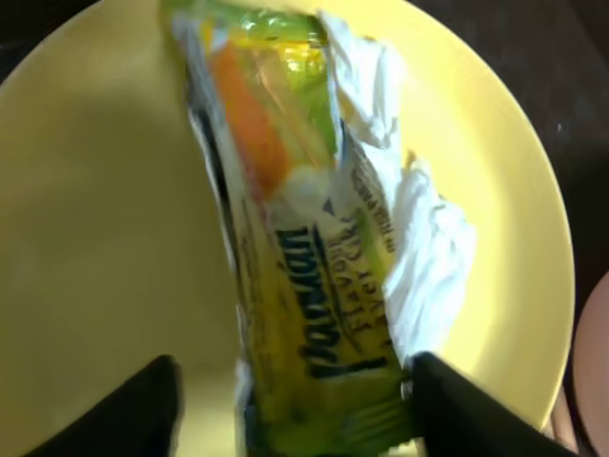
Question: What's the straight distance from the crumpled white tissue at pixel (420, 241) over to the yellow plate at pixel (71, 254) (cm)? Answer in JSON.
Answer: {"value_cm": 10.4}

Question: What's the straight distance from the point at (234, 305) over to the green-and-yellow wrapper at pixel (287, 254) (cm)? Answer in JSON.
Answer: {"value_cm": 4.7}

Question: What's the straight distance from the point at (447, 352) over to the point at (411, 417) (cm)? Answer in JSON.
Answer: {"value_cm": 6.3}

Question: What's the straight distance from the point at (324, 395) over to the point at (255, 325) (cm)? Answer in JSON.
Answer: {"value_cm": 2.1}

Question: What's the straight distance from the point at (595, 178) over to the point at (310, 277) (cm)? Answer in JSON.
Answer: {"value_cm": 15.0}

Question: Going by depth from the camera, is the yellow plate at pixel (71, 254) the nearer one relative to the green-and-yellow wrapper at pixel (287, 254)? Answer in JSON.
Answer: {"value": false}

